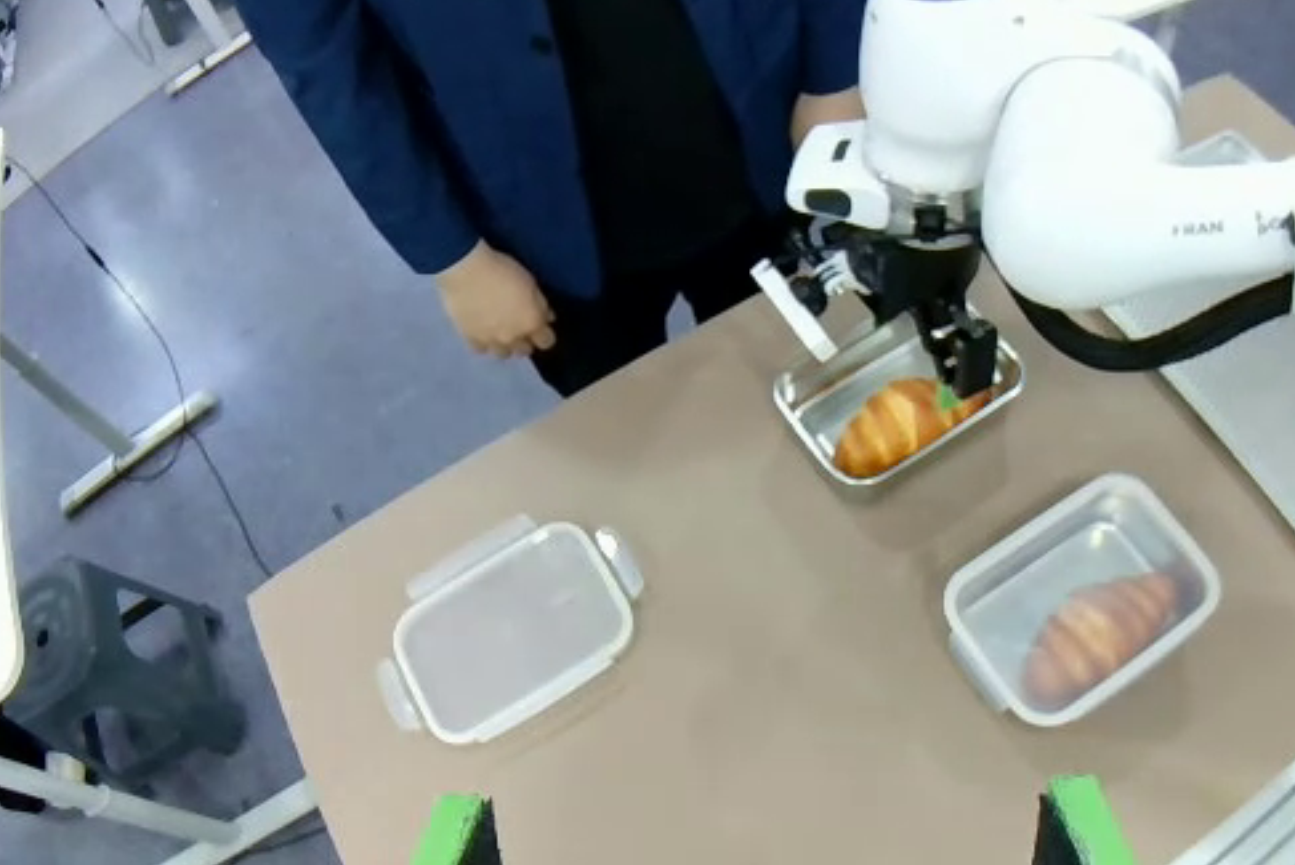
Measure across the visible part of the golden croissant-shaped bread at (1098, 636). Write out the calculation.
Physical size ≈ 6.3 cm
Edge pixels: (1069, 599), (1122, 667)
Size in pixels = √((1122 − 1069)² + (667 − 599)²) = 86 px
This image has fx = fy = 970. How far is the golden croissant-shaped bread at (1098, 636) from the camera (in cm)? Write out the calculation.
Distance from the camera = focal length × physical size / size in pixels = 970 × 6.3 / 86 = 71.1 cm
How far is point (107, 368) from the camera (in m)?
2.08
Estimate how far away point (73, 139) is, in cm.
258.5
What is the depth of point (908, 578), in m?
0.75
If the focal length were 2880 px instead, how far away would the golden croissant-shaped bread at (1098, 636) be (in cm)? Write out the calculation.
Distance from the camera = focal length × physical size / size in pixels = 2880 × 6.3 / 86 = 211.0 cm
